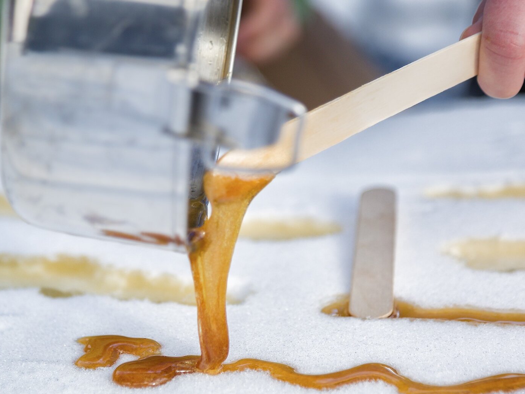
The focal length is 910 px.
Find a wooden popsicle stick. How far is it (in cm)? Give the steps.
Position in the image: (367, 106)
Edges: (226, 167), (477, 51)
Size in pixels = √((477 − 226)² + (167 − 51)²) = 277 px
Real size ≈ 10.5 cm
Depth = focal length × real size ÷ size in pixels = 910 × 10.5 ÷ 277 = 34.5 cm
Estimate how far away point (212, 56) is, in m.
0.351
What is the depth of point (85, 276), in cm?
41.0
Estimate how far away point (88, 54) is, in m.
0.294
